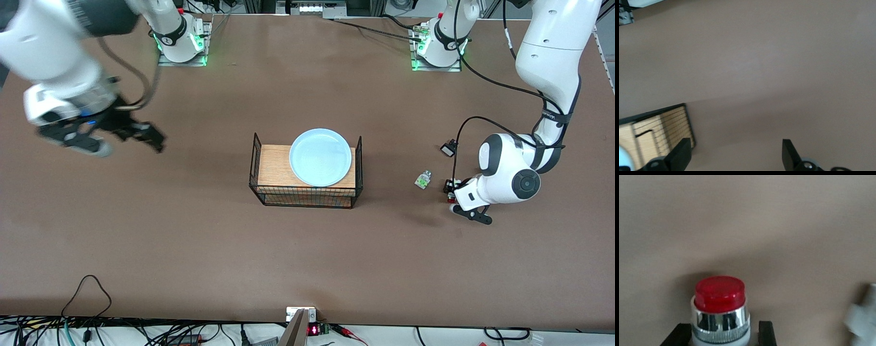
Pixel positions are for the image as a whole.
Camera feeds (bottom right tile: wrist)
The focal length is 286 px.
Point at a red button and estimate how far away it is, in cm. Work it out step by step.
Position in the image: (719, 316)
Edges: (691, 318), (749, 316)
Size in the image = √((749 - 691)² + (318 - 316)²) = 58 px
Real size ≈ 2.7 cm
Distance from the camera = focal length × real size / size in the image = 286 × 2.7 / 58 = 13.3 cm
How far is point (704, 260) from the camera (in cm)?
15.2
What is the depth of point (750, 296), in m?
0.163
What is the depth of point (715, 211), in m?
0.145
